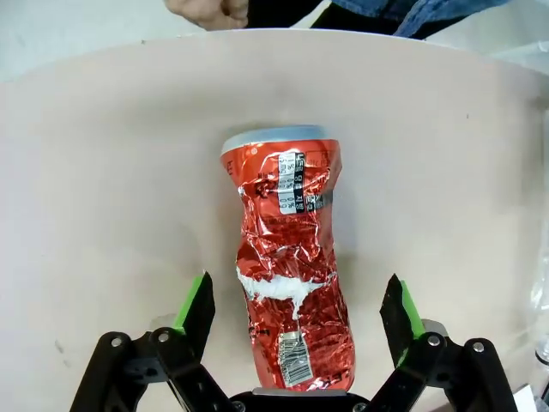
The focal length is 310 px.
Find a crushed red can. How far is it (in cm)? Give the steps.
Location: (292, 275)
Edge pixels: (236, 266), (335, 256)
Apparent span = sqrt((335 - 236)^2 + (266 - 256)^2) = 100 px
Actual span ≈ 4.2 cm
Depth = focal length * actual span / apparent span = 310 * 4.2 / 100 = 13.0 cm
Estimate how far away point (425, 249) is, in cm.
17.6
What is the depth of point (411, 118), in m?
0.162
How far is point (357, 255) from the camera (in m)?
0.169
